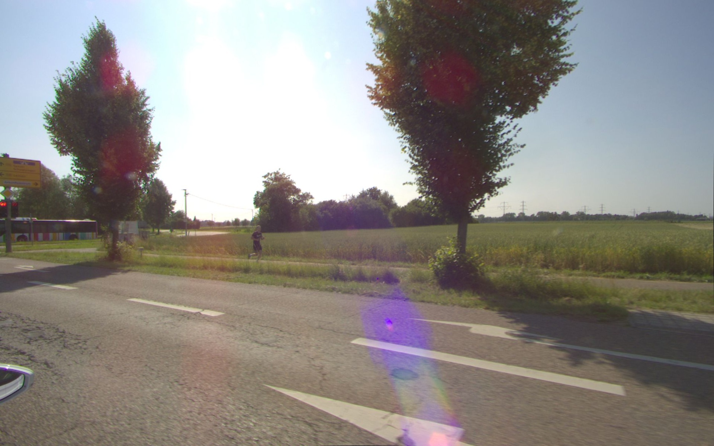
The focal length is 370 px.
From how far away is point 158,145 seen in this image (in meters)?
23.0

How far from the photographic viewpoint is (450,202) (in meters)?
9.64

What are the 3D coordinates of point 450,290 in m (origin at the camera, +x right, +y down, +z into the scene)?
(2.40, 1.50, 9.40)

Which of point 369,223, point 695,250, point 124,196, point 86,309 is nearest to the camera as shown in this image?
point 86,309

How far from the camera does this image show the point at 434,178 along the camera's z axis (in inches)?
399

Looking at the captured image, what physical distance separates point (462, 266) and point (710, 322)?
15.4 ft

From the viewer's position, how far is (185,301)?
7.77 m

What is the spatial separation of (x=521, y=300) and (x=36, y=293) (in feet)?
37.8

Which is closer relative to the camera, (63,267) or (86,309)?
(86,309)

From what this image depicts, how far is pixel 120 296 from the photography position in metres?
8.39

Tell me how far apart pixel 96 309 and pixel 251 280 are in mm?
4622

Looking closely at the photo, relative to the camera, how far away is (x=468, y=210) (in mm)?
9815

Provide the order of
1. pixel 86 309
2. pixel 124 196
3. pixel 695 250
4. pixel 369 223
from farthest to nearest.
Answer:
pixel 369 223 > pixel 124 196 > pixel 695 250 > pixel 86 309

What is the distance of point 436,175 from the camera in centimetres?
958

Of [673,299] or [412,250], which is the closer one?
[673,299]

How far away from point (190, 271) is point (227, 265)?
1824mm

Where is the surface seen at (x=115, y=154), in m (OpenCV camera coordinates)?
(-12.65, -3.81, 19.09)

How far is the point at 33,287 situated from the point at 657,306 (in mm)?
15023

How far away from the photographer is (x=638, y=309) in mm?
7264

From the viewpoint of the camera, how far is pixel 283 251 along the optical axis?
20834 mm

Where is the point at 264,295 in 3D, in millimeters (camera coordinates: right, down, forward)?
(-2208, 1491, 8652)

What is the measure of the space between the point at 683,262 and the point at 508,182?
693 centimetres

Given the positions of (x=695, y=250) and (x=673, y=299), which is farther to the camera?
(x=695, y=250)
